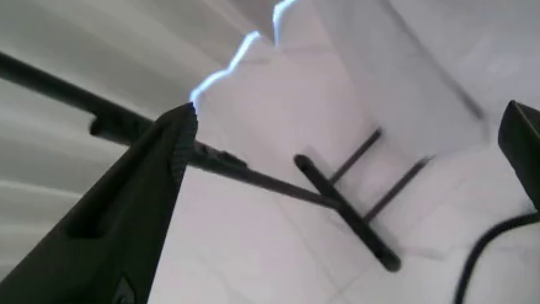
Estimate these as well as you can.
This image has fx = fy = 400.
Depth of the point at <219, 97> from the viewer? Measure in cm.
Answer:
It's 137.6 cm away.
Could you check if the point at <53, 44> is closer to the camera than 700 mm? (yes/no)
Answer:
no
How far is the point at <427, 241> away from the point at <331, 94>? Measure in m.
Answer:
approx 0.486 m
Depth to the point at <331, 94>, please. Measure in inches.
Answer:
About 45.5 in.
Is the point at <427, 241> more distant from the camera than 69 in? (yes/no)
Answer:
no
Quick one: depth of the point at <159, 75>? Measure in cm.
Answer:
Estimated at 128.7 cm.
